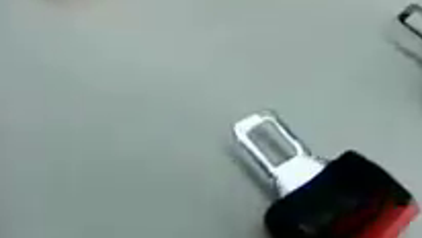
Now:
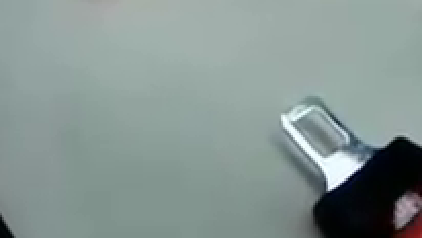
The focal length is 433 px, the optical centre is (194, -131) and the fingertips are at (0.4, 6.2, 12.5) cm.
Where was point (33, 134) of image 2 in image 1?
[3, 137]
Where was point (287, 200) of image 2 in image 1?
[240, 208]
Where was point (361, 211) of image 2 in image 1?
[311, 221]
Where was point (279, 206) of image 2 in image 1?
[232, 214]
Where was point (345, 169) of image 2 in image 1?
[296, 179]
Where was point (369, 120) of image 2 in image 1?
[322, 132]
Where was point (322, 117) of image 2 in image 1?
[275, 128]
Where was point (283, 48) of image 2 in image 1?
[241, 59]
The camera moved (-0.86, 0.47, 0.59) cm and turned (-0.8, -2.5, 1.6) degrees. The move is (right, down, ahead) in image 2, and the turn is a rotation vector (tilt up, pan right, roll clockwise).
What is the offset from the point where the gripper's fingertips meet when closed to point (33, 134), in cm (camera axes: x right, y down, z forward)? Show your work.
Same point in image 1: (3, 137)
Lens distortion: too large to triangulate
Depth by eye ≈ 16.4 cm
Right of the camera ≈ -7.5 cm
Down from the camera ≈ 12.3 cm
Offset = (right, down, depth) - fingertips = (-7.5, 12.3, 16.4) - (0.4, 6.2, 12.5) = (-7.9, 6.1, 3.9) cm
Between the fingers? no
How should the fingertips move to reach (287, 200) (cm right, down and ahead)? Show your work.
Same point in image 1: (240, 208)
Lens distortion: too large to triangulate
Depth by eye ≈ 13.4 cm
Right of the camera ≈ 3.8 cm
Down from the camera ≈ 13.3 cm
Offset = (right, down, depth) - fingertips = (3.8, 13.3, 13.4) - (0.4, 6.2, 12.5) = (3.4, 7.1, 0.9) cm
Between the fingers? no
